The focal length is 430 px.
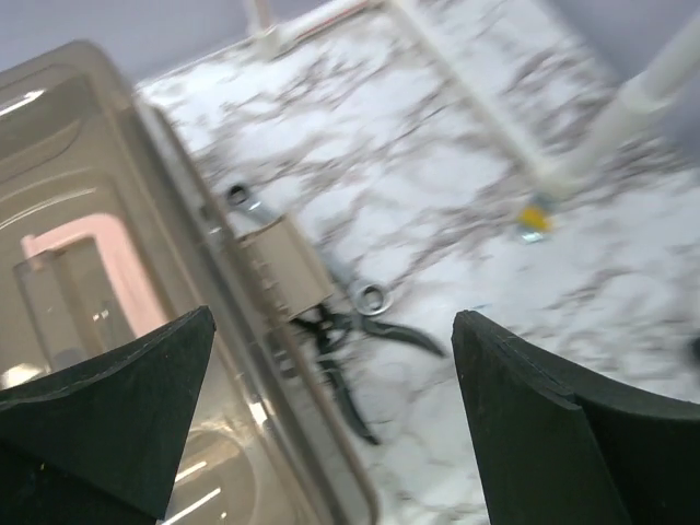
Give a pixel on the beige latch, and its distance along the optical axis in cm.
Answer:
(287, 268), 38.2 cm

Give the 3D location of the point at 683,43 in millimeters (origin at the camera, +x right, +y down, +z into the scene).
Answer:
(222, -151, 286)

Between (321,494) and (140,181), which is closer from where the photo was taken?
(321,494)

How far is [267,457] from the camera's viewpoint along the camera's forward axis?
22.1 centimetres

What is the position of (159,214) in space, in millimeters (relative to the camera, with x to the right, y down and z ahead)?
(-123, -34, 271)

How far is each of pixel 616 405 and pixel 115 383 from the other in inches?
3.66

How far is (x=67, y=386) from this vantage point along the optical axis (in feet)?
0.270

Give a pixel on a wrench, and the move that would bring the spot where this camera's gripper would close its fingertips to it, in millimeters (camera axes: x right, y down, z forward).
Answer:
(366, 293), offset (22, 9, 318)

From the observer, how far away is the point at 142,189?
0.903 feet

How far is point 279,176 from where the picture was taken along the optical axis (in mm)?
515

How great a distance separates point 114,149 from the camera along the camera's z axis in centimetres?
28.3

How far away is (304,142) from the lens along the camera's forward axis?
529 millimetres

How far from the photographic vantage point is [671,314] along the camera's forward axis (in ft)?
1.481

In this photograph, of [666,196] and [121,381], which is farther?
[666,196]

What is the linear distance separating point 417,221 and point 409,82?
0.645ft

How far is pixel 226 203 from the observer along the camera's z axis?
505mm

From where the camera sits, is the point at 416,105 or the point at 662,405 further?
the point at 416,105

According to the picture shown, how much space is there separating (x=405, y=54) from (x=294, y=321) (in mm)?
382

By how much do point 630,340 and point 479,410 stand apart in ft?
1.359
